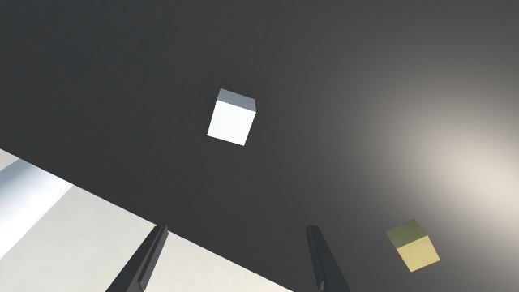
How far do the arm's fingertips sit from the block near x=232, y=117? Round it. The fingertips are 10 centimeters from the block near x=232, y=117.
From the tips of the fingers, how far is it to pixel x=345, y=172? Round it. Something like 18 centimeters.
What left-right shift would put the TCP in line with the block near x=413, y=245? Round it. 19 centimeters right, roughly.
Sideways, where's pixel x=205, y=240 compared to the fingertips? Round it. 5 centimeters left, more or less.
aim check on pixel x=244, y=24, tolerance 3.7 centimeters No.
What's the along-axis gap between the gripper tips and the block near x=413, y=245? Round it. About 11 centimeters along the axis.
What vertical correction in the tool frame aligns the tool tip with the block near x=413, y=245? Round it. That's 14 centimeters down, gripper frame.
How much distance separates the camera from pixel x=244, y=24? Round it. Somewhere near 19 centimeters.
